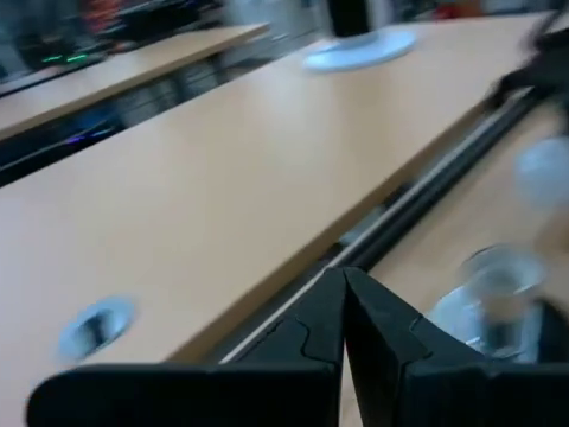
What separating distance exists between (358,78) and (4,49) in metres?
2.559

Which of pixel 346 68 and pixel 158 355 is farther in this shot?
pixel 346 68

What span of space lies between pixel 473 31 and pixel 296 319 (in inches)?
42.11

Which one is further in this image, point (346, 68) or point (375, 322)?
point (346, 68)

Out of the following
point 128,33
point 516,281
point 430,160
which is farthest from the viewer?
point 128,33

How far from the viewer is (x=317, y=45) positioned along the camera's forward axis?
109.4 centimetres

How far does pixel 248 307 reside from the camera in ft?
1.196

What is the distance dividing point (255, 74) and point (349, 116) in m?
0.528

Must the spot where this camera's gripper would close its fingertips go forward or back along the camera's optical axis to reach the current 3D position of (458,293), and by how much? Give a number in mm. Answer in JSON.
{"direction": "forward", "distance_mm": 187}

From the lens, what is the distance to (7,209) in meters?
0.713

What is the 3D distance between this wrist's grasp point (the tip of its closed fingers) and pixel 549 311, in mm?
230

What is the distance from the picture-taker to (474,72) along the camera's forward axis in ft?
2.264

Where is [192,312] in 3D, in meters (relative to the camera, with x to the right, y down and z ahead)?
(-0.086, 0.093, 0.365)

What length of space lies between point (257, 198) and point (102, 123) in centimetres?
152.7

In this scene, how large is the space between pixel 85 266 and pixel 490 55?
806mm

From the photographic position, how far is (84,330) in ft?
1.251

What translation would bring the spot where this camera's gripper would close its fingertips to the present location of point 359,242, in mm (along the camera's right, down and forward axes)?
(57, 8, 265)

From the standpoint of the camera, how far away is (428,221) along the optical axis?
392 mm

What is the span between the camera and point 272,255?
406 mm

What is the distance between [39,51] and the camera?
8.189 feet

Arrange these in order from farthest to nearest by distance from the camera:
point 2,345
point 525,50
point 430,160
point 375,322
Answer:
1. point 525,50
2. point 430,160
3. point 2,345
4. point 375,322

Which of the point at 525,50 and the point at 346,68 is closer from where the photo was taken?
the point at 525,50

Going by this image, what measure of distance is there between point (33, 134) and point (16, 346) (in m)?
1.049

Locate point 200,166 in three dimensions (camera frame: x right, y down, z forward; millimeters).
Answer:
(-138, -78, 651)

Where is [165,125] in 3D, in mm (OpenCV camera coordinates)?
(-274, -204, 907)

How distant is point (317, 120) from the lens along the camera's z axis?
2.276 feet

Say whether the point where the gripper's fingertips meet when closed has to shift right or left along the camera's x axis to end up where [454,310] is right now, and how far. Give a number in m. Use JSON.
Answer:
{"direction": "right", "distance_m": 0.112}
